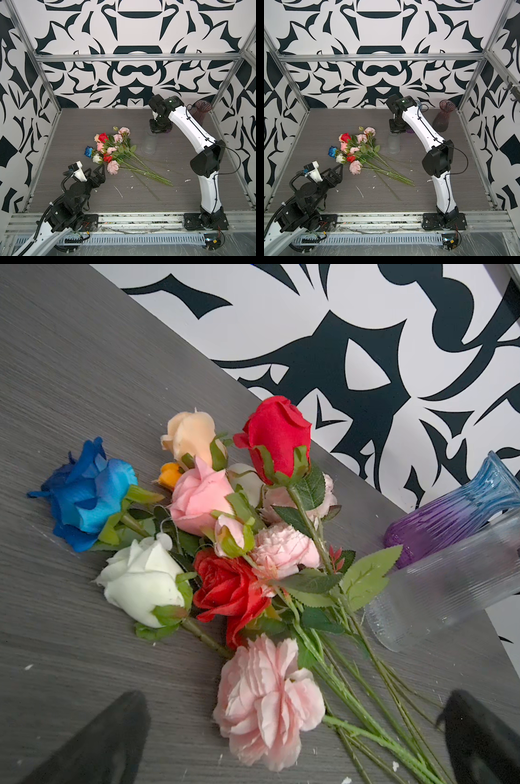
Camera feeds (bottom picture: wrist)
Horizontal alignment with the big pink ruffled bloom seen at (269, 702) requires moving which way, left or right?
Left, judging by the image.

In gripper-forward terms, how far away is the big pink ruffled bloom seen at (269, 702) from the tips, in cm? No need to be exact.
Around 7 cm forward.

